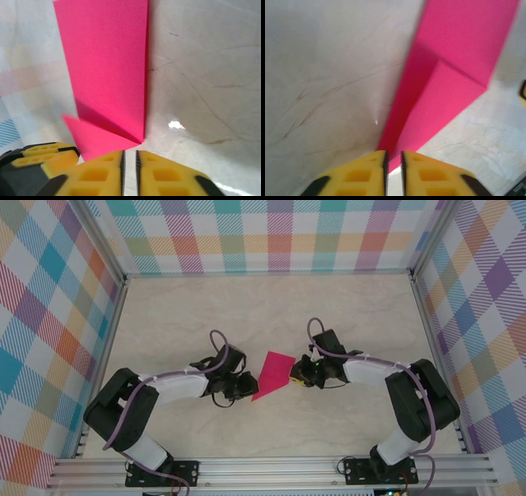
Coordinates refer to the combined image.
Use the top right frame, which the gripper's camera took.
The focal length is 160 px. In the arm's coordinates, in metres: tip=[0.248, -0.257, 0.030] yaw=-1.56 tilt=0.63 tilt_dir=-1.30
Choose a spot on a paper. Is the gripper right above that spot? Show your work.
Paper: pixel (456, 61)
Where the gripper would land: (382, 147)
Offset right in the image ≈ 0.067 m
Offset up in the image ≈ 0.052 m
Image right, in the arm's axes = (cos(yaw), sin(yaw)) = (cos(-1.56), sin(-1.56)) = (0.011, -1.000)
Image up, in the arm's axes = (-sin(yaw), cos(yaw)) = (1.000, 0.011)
Move = offset right × image right + offset up × image up = 0.067 × (0.011, -1.000) + 0.052 × (1.000, 0.011) = (0.053, -0.066) m
New position = tip + move = (0.248, -0.257) + (0.053, -0.066) = (0.301, -0.323) m
Length of the move = √(0.053² + (-0.066)²) = 0.085 m
Lined up (within 0.02 m)? 0.085 ≥ 0.02, so no
